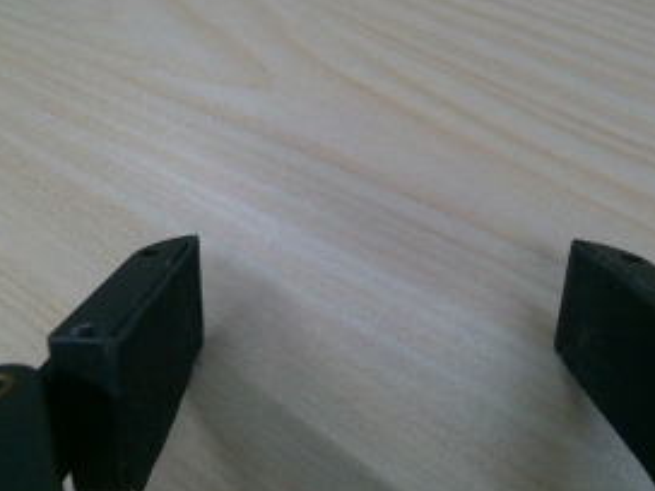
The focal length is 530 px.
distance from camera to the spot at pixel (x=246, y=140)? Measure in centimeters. 13.1 centimeters.
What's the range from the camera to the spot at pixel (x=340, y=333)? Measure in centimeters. 10.7 centimeters.
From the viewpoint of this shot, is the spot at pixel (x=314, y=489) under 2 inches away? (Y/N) N.
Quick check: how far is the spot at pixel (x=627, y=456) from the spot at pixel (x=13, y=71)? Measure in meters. 0.173 meters.
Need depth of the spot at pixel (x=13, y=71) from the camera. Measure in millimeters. 143 millimeters.
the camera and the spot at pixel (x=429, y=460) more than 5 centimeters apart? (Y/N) Y.
